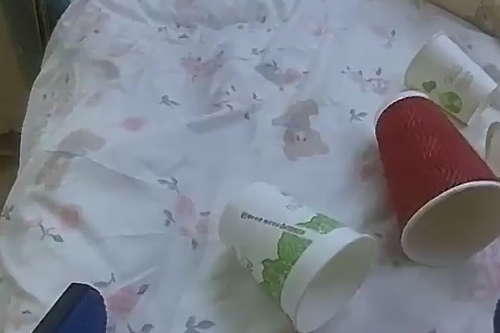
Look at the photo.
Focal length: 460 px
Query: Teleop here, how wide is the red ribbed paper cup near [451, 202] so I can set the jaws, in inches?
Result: 2.8 inches
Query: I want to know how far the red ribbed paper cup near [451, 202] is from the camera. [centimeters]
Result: 29.2 centimeters
